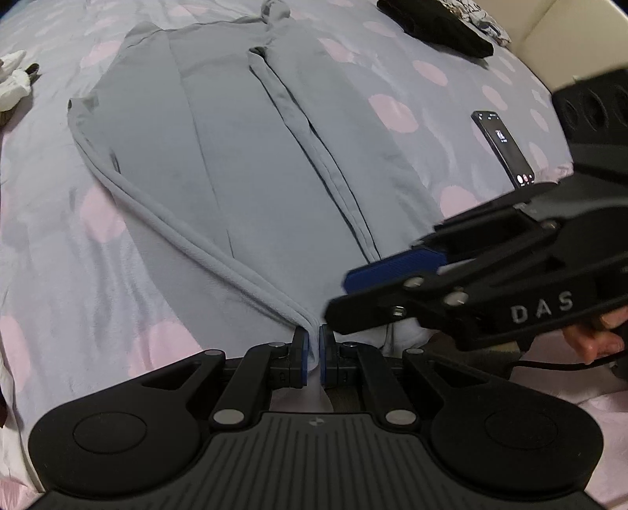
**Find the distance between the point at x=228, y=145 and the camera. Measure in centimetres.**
24.2 centimetres

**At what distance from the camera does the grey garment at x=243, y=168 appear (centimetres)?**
23.8 centimetres

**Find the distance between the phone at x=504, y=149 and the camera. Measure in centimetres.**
36.1 centimetres

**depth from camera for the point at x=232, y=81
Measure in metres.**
0.275 metres

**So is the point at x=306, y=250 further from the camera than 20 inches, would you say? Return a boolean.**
false

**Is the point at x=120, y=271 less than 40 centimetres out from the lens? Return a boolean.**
true

